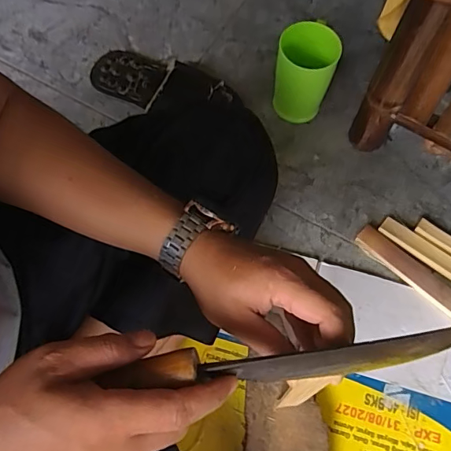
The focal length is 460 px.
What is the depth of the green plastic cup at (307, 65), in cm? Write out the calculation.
Edges: (314, 21), (297, 124)
True span ≈ 16.3 cm
Apparent span = √((314 - 297)² + (124 - 21)²) = 104 px
Distance from the camera = focal length × true span / apparent span = 460 × 16.3 / 104 = 72.1 cm
